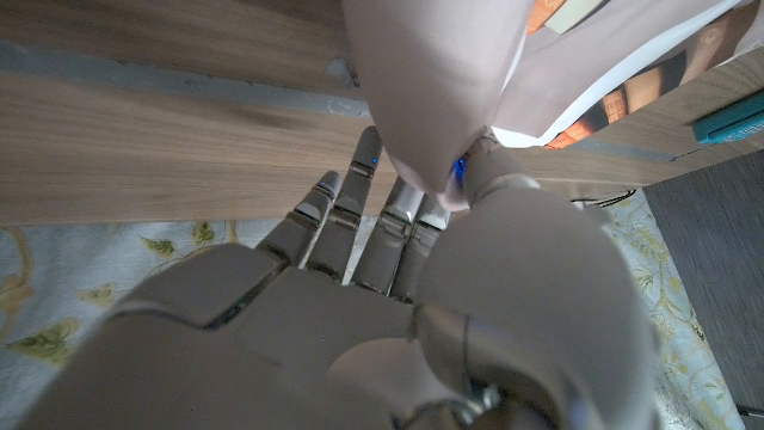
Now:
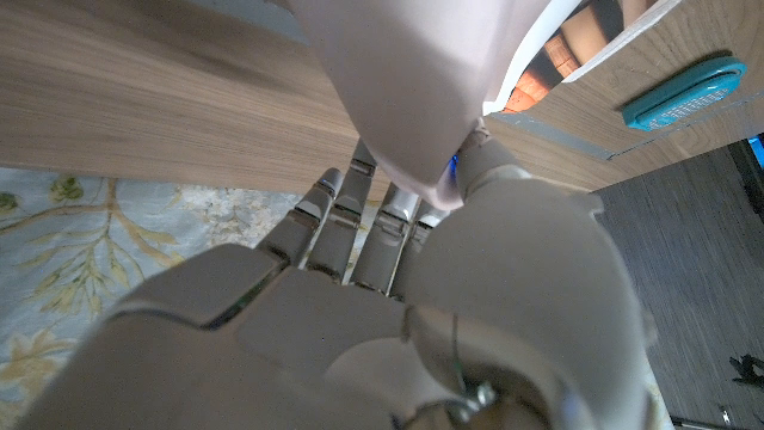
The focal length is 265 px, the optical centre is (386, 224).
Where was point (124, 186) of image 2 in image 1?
[239, 224]
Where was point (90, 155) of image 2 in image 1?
[224, 206]
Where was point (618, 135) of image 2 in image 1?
[686, 142]
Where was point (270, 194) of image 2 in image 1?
hidden
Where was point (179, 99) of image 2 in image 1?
[304, 167]
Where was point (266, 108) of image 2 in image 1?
hidden
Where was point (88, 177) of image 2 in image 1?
[214, 219]
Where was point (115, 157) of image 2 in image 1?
[240, 205]
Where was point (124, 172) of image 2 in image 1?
[242, 214]
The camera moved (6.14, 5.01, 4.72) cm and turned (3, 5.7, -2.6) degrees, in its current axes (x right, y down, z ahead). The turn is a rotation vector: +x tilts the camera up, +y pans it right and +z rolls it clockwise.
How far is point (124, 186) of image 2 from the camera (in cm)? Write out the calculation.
In image 1: (239, 224)
Lens distortion: small
With the camera's turn undone = (239, 224) rotated by (-3, -5.7, 2.6) degrees = (202, 231)
Parallax in x = 202 - 124 = 78 px
Pixels from centre = 202 - 386 = -184 px
Depth = (focal length * move right - pixels from centre * move ahead) / parallax = (265 * 6.14 - (-184) * 4.72) / 78 = (1627.1 - (-868.48)) / 78 = 2495.58 / 78 = 32.0 cm
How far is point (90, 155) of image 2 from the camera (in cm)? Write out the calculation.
In image 1: (224, 206)
Lens distortion: small
With the camera's turn undone = (224, 206) rotated by (-3, -5.7, 2.6) degrees = (187, 211)
Parallax in x = 187 - 90 = 97 px
Pixels from centre = 187 - 386 = -199 px
Depth = (focal length * move right - pixels from centre * move ahead) / parallax = (265 * 6.14 - (-199) * 4.72) / 97 = (1627.1 - (-939.28)) / 97 = 2566.38 / 97 = 26.5 cm
